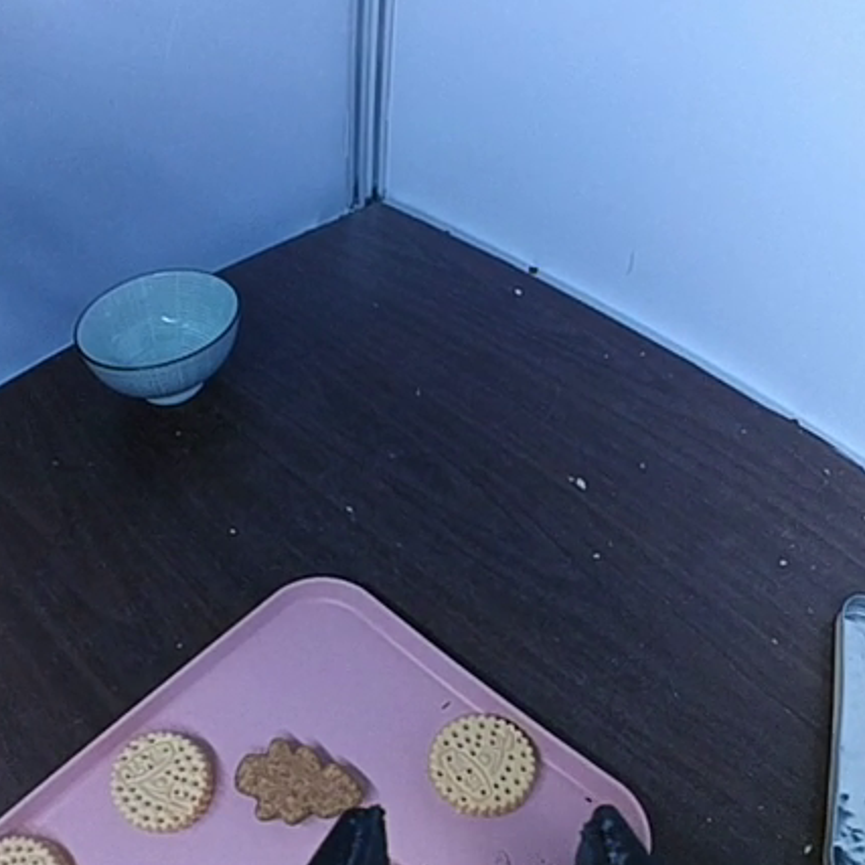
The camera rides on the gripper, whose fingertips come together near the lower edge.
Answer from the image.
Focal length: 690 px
Q1. Is the pink tray @ (x=319, y=667) on the gripper's right or left side? Return JSON.
A1. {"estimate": "left"}

Q2. Is the flower-shaped cookie @ (x=290, y=782) on the gripper's right or left side? Return JSON.
A2. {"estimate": "left"}

Q3. How far forward until the jaws are level with the flower-shaped cookie @ (x=290, y=782) in cm? Return JSON.
A3. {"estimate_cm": 12.9}

Q4. How far past the fingertips, in the pointing direction, is the pink tray @ (x=319, y=667) in cm? Return JSON.
A4. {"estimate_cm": 19.1}

